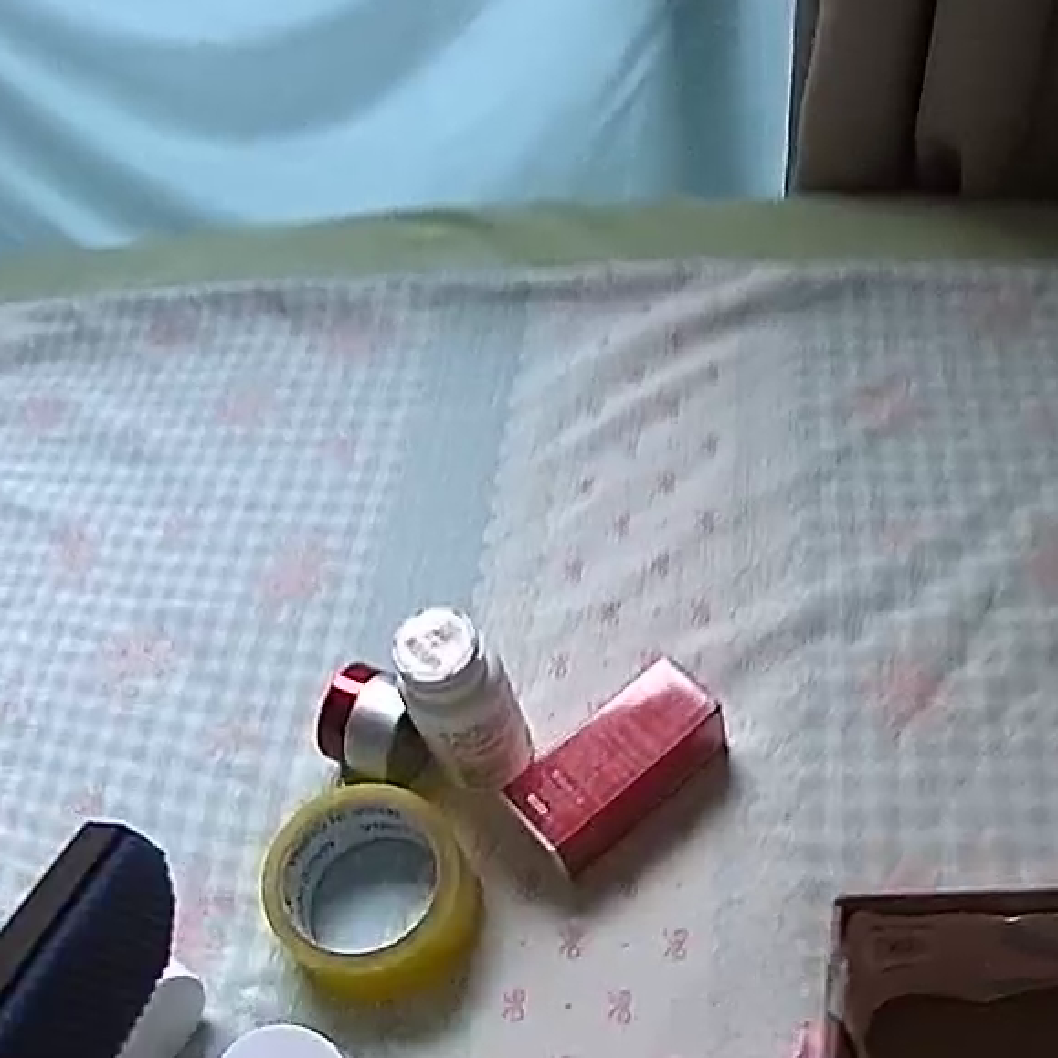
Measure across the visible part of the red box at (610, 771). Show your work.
Actual size: about 10.5 cm
Edges: (534, 835), (707, 692)
Size in pixels = sqrt((707 - 534)^2 + (835 - 692)^2) = 224 px
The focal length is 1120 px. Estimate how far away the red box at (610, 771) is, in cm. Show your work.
Depth = focal length * actual size / size in pixels = 1120 * 10.5 / 224 = 52.5 cm
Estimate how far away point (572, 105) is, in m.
1.035
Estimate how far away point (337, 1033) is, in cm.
46.7
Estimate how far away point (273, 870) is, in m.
0.486
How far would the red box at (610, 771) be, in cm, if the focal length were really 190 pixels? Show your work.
Depth = focal length * actual size / size in pixels = 190 * 10.5 / 224 = 8.9 cm
